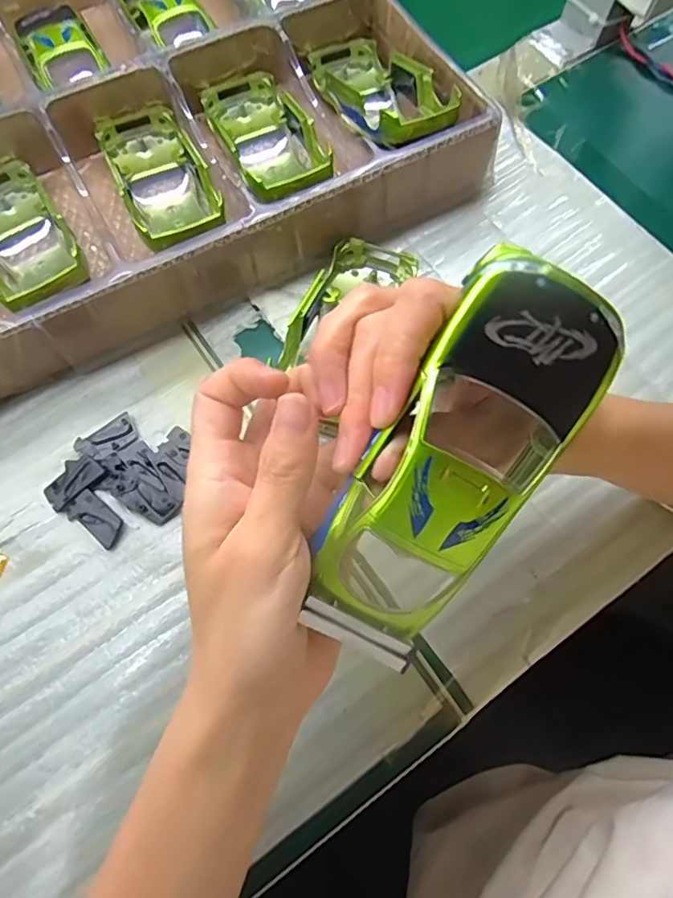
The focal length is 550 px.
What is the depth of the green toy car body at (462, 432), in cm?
17.1
